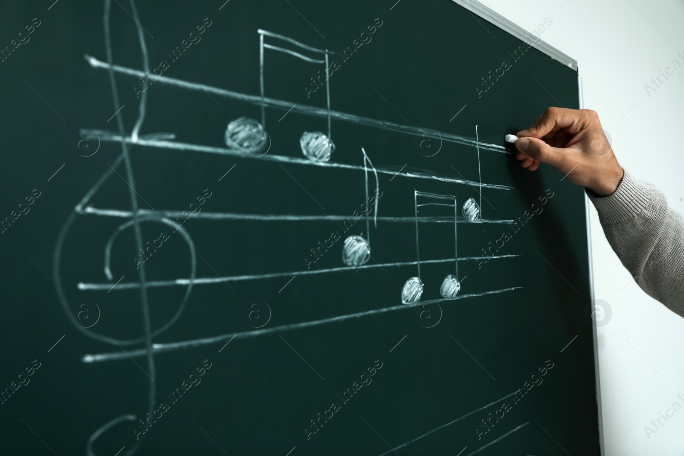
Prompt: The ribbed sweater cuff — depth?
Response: 646 mm

